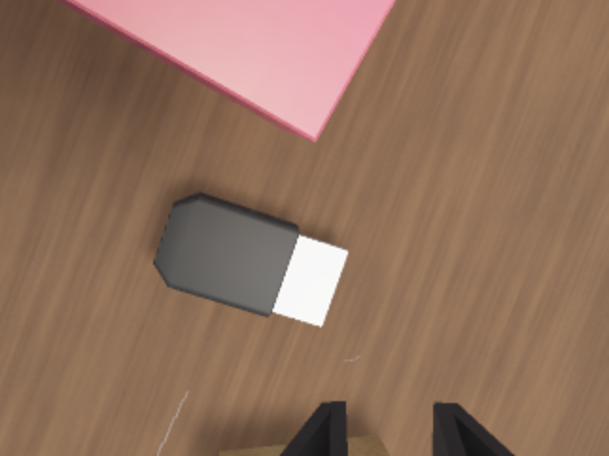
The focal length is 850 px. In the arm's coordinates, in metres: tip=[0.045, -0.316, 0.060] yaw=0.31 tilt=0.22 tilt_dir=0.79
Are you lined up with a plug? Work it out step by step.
Plug: pixel (246, 260)
Going straight down, the gripper lands at: (297, 287)
Error right in the picture ≈ -0.015 m
Error up in the picture ≈ 0.009 m
Picture right, in the arm's axes = (cos(yaw), sin(yaw)) = (cos(0.31), sin(0.31)) = (0.952, 0.305)
Picture up, in the arm's axes = (-sin(yaw), cos(yaw)) = (-0.305, 0.952)
Move = error right * picture right + error up * picture up = -0.015 * (0.952, 0.305) + 0.009 * (-0.305, 0.952) = (-0.017, 0.004) m
Goal = tip + move = (0.045, -0.316) + (-0.017, 0.004) = (0.028, -0.312) m
Length of the move = sqrt((-0.017)^2 + 0.004^2) = 0.017 m
Lined up (within 0.02 m)? 0.017 < 0.02, so yes
